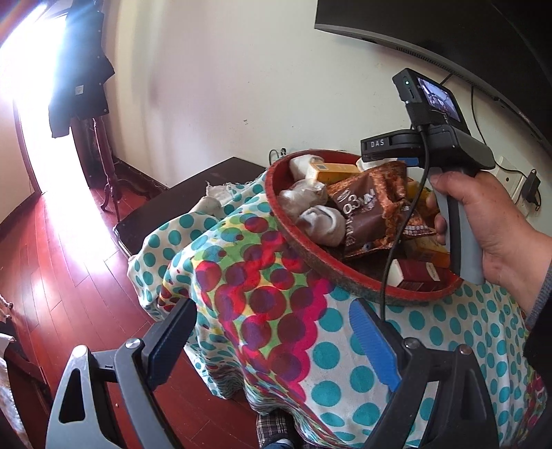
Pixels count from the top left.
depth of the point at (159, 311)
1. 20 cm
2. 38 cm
2.

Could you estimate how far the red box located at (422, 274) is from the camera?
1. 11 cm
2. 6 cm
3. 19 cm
3.

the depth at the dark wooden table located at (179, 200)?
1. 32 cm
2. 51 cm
2.

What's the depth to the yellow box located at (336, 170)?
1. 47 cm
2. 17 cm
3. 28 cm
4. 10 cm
3.

